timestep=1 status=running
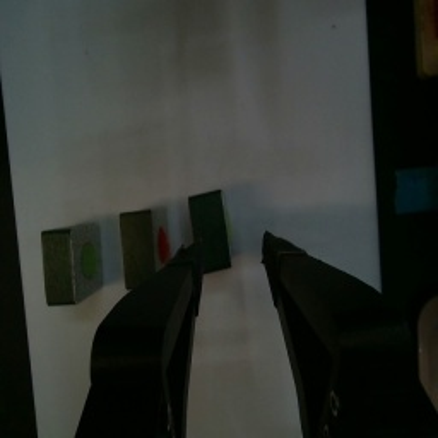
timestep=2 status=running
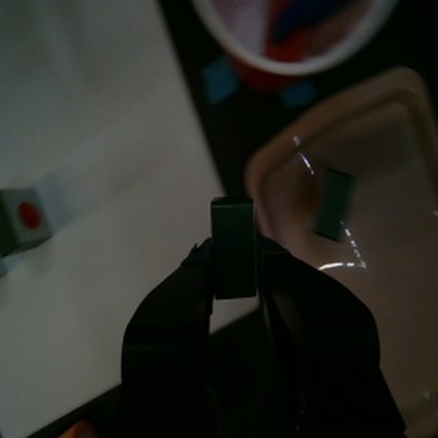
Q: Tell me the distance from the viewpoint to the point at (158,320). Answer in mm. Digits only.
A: 77
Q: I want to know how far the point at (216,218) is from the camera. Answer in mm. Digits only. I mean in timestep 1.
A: 184
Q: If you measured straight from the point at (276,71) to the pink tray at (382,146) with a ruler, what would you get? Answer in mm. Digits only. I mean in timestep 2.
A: 138
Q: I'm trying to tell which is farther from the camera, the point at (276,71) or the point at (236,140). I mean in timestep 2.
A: point at (236,140)
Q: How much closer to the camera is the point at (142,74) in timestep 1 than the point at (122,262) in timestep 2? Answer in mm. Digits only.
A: 39
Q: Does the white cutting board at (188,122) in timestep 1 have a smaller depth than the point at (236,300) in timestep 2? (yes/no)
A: yes
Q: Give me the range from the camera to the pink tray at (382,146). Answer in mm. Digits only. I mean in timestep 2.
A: 211
